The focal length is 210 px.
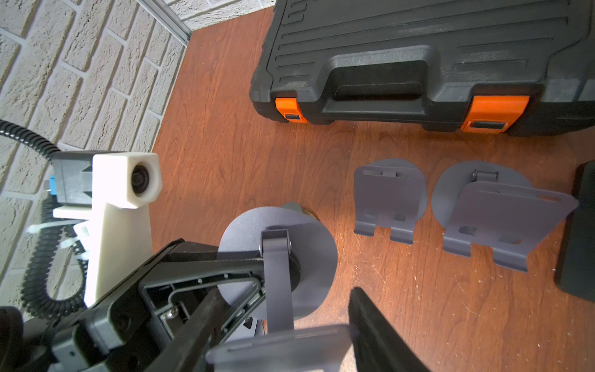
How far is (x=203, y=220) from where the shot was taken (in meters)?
0.402

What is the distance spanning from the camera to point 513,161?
0.712 ft

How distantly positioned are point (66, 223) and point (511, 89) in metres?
0.341

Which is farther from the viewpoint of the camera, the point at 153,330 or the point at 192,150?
the point at 192,150

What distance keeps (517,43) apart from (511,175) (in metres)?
0.115

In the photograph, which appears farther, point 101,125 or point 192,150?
point 101,125

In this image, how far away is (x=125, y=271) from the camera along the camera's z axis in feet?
0.464

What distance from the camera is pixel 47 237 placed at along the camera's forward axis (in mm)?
122

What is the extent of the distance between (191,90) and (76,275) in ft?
1.712

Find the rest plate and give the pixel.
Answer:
(282, 351)

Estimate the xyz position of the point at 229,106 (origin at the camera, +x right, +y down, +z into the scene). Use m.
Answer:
(-0.121, -0.150, 0.443)

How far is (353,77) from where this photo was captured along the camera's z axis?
25.8 cm

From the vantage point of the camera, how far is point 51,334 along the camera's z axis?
0.120m

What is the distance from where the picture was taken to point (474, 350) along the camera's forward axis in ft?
0.662

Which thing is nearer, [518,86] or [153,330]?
[153,330]

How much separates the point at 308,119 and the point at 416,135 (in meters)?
0.141

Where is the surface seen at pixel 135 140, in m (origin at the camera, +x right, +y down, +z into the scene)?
(-0.425, -0.109, 0.586)

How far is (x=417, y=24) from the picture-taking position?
0.217 meters
